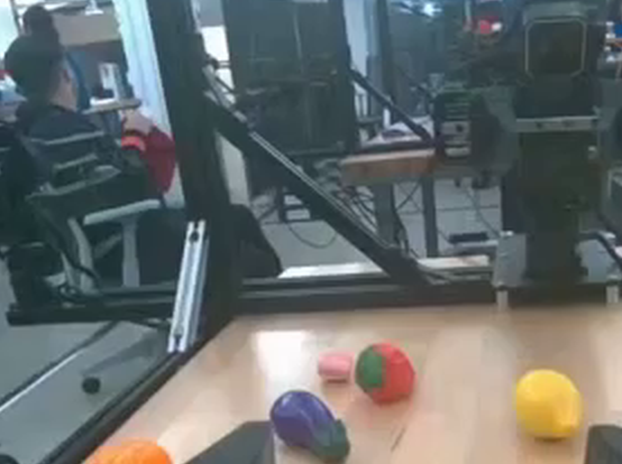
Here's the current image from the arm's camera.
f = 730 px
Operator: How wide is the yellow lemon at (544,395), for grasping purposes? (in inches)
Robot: Roughly 1.6 in.
